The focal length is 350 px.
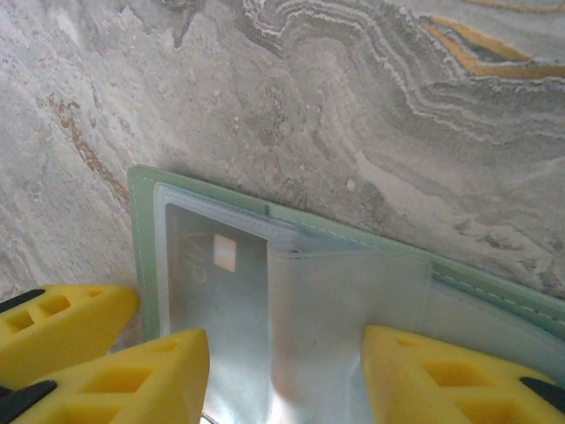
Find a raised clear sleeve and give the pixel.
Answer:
[344, 319]

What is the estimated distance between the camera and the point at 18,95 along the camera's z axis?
7.16 inches

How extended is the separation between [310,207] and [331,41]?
0.043 metres

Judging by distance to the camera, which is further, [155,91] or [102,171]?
[102,171]

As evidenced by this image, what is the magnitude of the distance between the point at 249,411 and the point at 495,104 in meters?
0.121

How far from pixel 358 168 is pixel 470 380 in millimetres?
52

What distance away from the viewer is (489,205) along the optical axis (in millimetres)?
72

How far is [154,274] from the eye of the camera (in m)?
0.132

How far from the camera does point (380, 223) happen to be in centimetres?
8.7

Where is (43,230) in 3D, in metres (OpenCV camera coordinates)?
(-0.146, 0.011, 0.207)

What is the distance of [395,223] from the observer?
0.085 metres

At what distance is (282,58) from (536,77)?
5.7 cm

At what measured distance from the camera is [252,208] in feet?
0.330

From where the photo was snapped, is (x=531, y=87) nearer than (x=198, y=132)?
Yes

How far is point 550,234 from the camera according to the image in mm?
67

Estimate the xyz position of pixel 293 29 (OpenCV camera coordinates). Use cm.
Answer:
(0.2, -4.7, 8.7)

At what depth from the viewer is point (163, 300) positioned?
0.133 m
